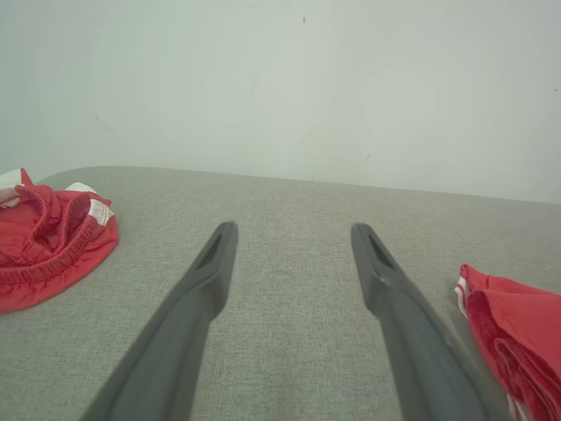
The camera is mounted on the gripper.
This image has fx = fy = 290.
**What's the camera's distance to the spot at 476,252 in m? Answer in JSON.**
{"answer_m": 0.320}

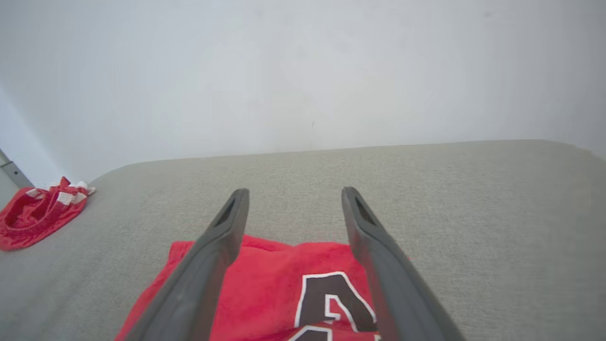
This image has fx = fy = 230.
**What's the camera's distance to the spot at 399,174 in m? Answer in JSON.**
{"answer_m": 0.344}

